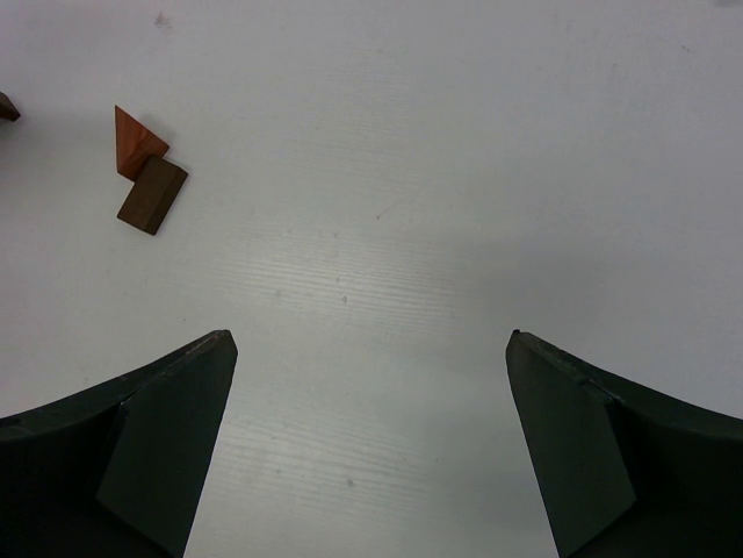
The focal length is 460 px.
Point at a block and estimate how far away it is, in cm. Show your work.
Location: (160, 179)
Endpoints: (135, 227), (169, 162)
Span in pixels = √((169 − 135)² + (227 − 162)²) = 73 px
Actual span ≈ 5.9 cm
Depth = focal length × actual span / span in pixels = 460 × 5.9 / 73 = 37.2 cm
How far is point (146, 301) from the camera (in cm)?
36.6
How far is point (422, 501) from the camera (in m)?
0.317
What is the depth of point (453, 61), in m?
0.365
